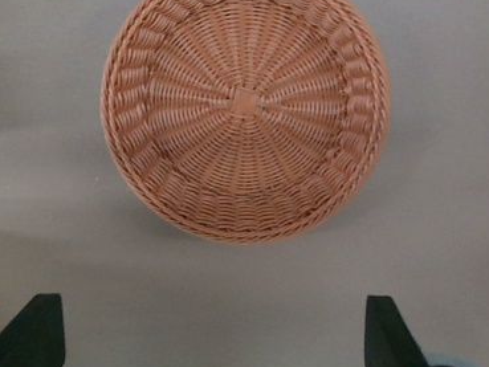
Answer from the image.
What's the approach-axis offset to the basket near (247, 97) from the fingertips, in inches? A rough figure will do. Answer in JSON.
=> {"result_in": 16}
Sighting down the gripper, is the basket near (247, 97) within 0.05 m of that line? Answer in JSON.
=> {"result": true}
